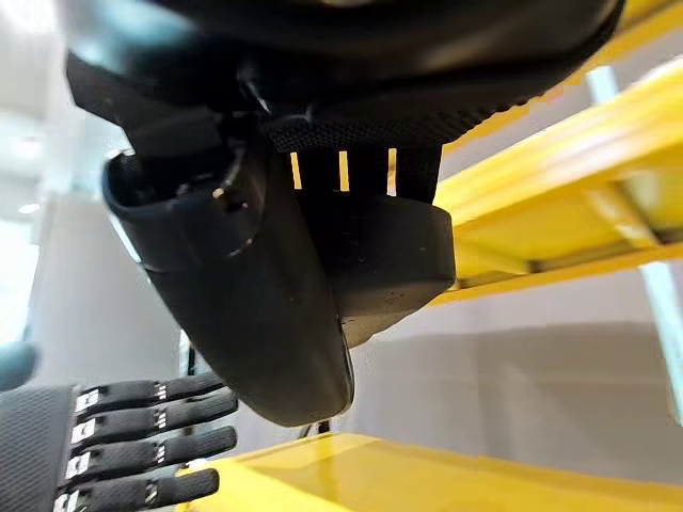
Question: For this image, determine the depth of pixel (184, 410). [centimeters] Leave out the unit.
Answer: 23.5

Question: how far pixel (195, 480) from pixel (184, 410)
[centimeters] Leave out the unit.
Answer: 4.7

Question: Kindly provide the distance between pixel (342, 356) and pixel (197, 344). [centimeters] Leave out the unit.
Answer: 4.0

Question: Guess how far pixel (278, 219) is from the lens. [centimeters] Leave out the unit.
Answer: 6.5

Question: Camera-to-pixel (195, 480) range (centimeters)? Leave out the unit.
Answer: 21.4

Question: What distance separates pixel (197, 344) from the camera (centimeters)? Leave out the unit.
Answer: 7.1

